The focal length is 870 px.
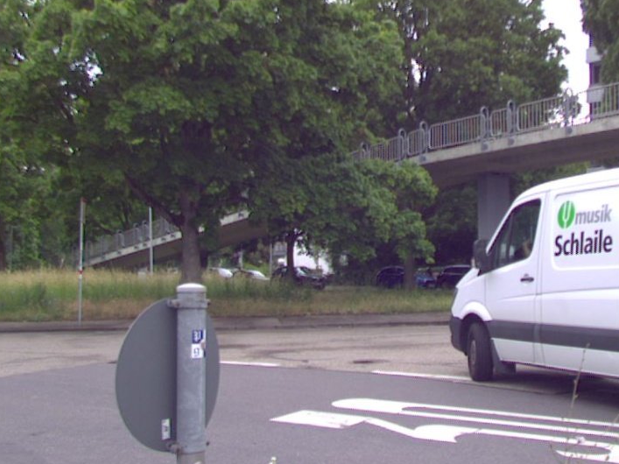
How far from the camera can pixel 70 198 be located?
977 inches

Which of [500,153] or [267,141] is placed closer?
[267,141]

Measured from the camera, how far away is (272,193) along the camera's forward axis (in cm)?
2378

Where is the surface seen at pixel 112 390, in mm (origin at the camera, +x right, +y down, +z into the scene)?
(-2313, 1817, 10385)

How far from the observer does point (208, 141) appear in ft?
84.3

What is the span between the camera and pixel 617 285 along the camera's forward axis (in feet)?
26.3

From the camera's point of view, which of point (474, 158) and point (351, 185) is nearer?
point (351, 185)

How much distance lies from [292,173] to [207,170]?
8.27ft

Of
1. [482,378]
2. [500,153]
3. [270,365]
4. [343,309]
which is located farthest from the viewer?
[500,153]

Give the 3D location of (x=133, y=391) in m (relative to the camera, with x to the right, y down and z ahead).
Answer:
(-2.04, 1.81, 10.22)

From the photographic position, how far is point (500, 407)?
8.68 meters

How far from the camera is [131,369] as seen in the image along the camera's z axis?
40.6 feet

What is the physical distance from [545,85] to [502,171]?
956cm

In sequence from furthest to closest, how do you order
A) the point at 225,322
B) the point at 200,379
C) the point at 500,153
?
1. the point at 500,153
2. the point at 225,322
3. the point at 200,379

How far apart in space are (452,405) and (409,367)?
323 cm

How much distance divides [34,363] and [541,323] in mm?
8022

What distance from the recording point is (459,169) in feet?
99.2

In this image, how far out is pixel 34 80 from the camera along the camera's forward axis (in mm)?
19687

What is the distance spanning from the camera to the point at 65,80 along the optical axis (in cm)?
2130

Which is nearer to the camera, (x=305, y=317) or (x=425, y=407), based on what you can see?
(x=425, y=407)

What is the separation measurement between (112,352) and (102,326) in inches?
329

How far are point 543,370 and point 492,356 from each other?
2.56 feet

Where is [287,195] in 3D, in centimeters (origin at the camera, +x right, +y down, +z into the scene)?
(-56, -95, 2383)
